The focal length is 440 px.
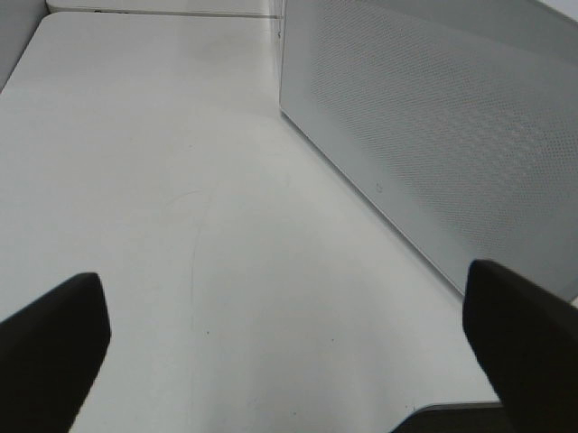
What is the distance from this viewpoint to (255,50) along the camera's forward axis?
2.138 feet

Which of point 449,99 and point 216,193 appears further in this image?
point 216,193

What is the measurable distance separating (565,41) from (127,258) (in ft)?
1.217

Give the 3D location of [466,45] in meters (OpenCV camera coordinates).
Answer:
(0.117, -0.099, 0.294)

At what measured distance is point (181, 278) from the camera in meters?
0.402

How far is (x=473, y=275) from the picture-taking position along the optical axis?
0.117 m

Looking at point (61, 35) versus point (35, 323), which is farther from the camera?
point (61, 35)

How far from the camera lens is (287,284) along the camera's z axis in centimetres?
40.3

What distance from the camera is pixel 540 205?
0.959 ft

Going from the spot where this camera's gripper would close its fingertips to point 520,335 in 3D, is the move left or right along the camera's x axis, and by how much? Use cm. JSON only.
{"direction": "right", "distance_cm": 5.1}

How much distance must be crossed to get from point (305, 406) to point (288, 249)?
5.55 inches

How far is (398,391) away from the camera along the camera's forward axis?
0.347 metres

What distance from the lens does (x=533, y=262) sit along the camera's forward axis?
315 millimetres

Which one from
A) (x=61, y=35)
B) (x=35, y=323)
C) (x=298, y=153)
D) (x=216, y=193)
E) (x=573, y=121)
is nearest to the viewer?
(x=35, y=323)

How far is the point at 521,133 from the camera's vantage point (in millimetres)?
284

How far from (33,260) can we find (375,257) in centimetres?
31.5

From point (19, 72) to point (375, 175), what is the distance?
1.609 feet

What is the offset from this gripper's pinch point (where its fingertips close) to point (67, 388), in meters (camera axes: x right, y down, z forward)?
(-0.049, 0.011, -0.020)

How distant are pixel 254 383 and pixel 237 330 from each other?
0.148ft

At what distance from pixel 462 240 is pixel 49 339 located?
334 millimetres

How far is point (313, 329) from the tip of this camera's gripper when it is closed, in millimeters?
268

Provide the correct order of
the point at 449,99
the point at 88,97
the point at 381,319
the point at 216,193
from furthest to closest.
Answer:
the point at 88,97, the point at 216,193, the point at 381,319, the point at 449,99

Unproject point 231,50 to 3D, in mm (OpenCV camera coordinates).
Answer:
(-81, -214, 651)

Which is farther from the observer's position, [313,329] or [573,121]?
[313,329]

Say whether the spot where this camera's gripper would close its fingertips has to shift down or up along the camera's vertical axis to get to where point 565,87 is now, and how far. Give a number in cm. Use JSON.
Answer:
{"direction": "up", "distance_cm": 9.2}

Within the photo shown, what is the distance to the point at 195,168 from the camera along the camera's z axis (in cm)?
49.3

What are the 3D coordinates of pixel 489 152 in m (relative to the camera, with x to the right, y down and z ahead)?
(0.140, -0.031, 0.311)
